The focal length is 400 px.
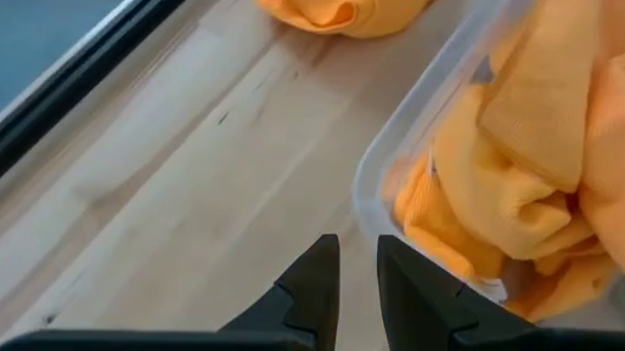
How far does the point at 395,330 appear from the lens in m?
0.084

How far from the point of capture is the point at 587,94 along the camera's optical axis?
0.623 feet

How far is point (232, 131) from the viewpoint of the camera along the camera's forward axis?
0.333 metres

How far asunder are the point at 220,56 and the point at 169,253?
6.89 inches

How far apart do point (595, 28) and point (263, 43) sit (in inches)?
9.99

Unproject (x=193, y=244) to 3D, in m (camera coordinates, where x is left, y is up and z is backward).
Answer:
(0.091, -0.053, -0.305)

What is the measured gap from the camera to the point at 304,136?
1.086 ft

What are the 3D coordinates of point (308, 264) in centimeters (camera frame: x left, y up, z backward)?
(0.1, -1.9, -8.3)

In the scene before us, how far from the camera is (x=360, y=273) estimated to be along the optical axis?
0.297 meters

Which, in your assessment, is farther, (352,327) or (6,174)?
(6,174)

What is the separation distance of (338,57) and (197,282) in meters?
0.223

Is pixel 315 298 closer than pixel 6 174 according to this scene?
Yes

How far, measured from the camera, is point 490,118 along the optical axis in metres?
0.207

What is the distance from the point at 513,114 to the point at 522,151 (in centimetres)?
2.0

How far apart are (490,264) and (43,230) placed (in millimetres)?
328

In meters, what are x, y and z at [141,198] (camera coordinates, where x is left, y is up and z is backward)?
(0.135, -0.018, -0.315)

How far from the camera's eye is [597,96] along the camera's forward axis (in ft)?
0.621

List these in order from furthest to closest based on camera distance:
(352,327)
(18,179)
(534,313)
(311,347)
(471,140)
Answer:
(18,179) → (352,327) → (534,313) → (471,140) → (311,347)

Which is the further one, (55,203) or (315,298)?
(55,203)

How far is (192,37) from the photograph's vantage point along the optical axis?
0.360 metres

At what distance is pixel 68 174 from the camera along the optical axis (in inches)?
12.65

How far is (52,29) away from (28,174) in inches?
53.70

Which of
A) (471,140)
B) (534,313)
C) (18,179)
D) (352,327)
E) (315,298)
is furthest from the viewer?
(18,179)
